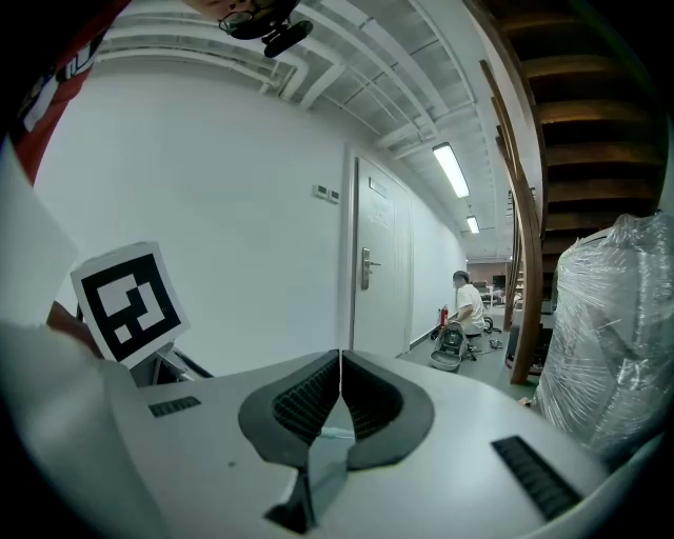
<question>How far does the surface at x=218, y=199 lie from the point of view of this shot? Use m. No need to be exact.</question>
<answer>0.68 m.</answer>
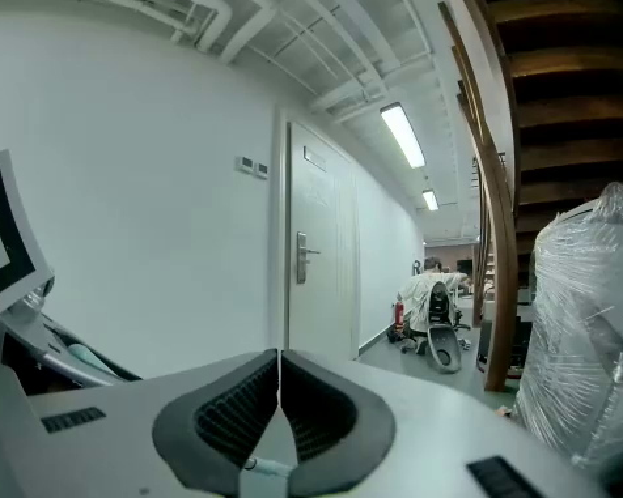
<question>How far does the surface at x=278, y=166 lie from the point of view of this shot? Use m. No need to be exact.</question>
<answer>1.26 m.</answer>
